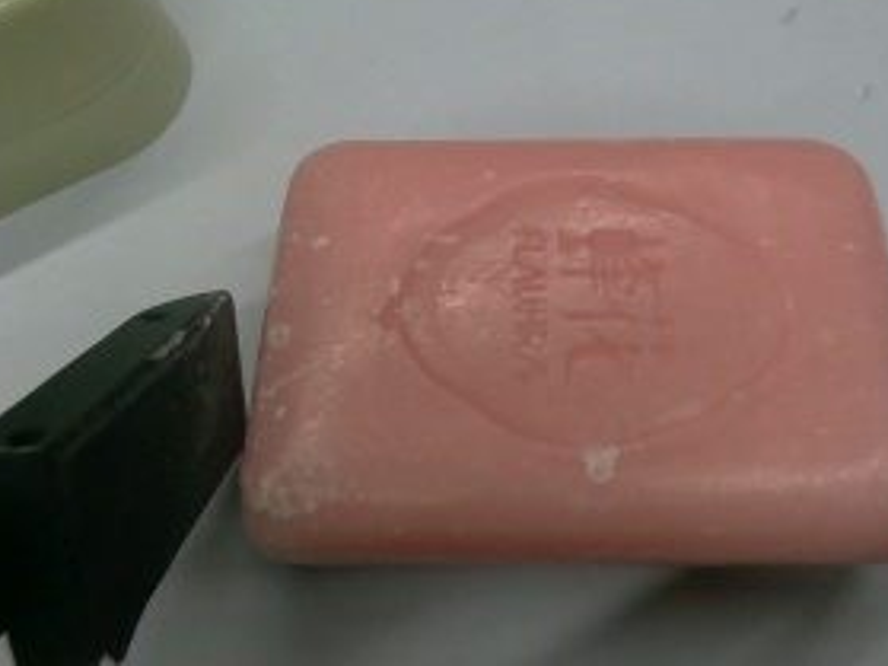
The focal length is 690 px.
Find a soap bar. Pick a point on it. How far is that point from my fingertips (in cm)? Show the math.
Where the fingertips would meet: pixel (546, 323), depth ≈ 11.2 cm
Soap bar: pixel (590, 358), depth ≈ 7.0 cm
Ahead = object depth - fingertip depth = 7.0 - 11.2 = -4.2 cm
Right of the fingertips ≈ 0.0 cm
Down from the fingertips ≈ 0.1 cm
Total distance = sqrt(ahead^2 + right^2 + down^2) = sqrt((-4.2)^2 + 0.0^2 + 0.1^2) = 4.2 cm
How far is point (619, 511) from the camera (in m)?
0.064
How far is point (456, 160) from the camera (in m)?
0.081
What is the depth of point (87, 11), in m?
0.103
